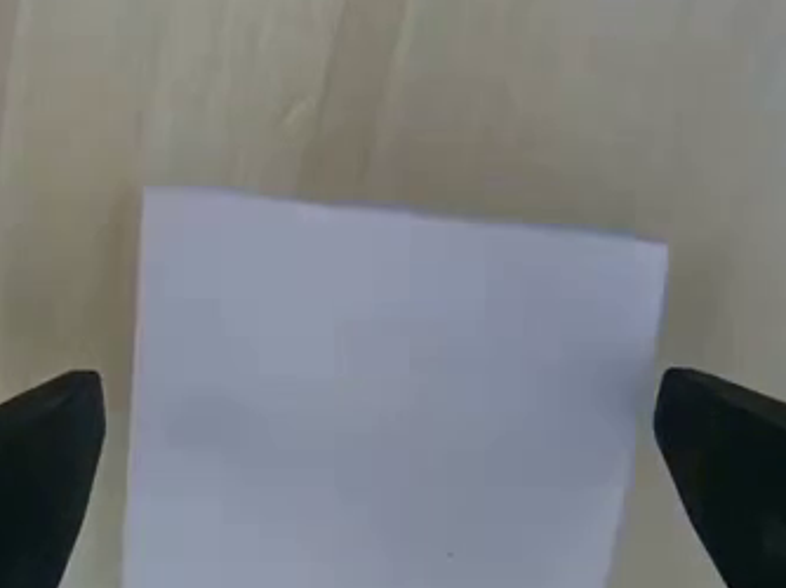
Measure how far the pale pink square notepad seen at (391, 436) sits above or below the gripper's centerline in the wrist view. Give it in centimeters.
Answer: 0.3 cm down
